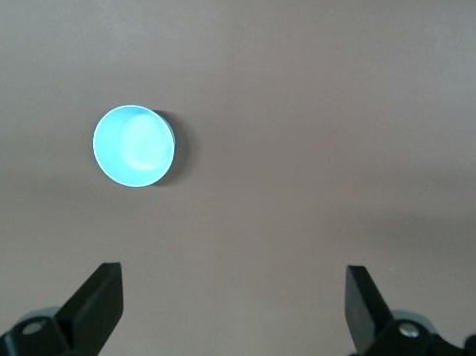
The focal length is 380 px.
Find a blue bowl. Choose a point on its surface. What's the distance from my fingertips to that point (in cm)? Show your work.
Where the fingertips would meet: pixel (237, 274), depth ≈ 16.4 cm
Blue bowl: pixel (134, 138), depth ≈ 58.0 cm
Ahead = object depth − fingertip depth = 58.0 − 16.4 = 41.6 cm
Right of the fingertips ≈ -18.4 cm
Down from the fingertips ≈ -5.4 cm
Total distance = √(ahead² + right² + down²) = √(41.6² + (-18.4)² + (-5.4)²) = 45.8 cm
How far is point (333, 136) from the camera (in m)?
0.56
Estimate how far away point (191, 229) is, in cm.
60.2
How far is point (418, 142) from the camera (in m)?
0.56
